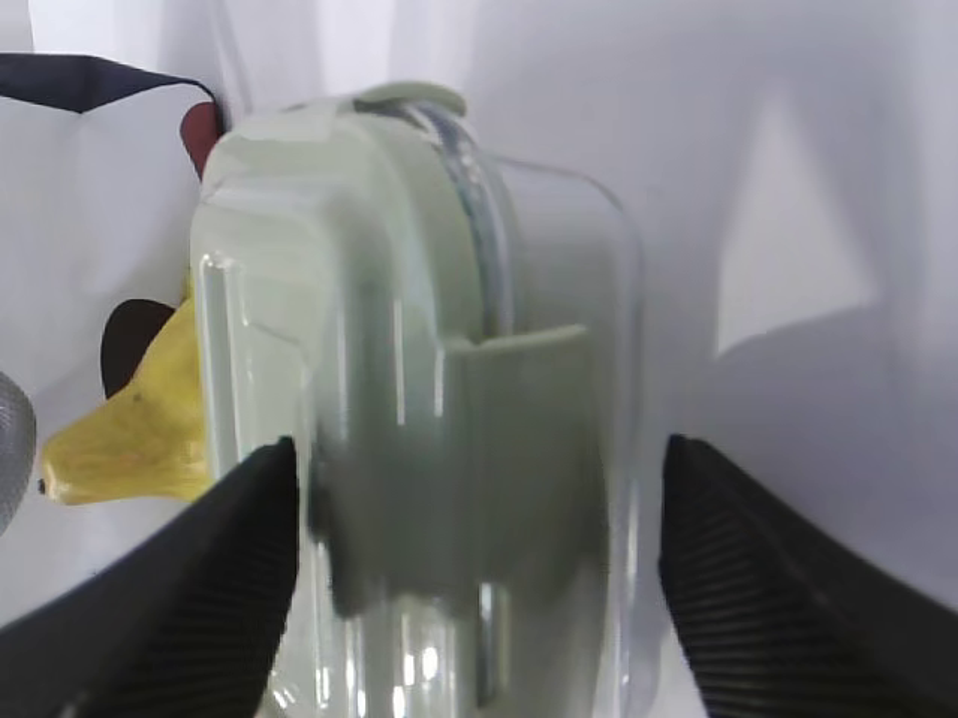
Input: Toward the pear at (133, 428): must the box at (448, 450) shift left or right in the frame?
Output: left
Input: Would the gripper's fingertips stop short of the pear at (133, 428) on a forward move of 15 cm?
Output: no
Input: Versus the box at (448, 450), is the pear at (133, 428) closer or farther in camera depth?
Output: farther
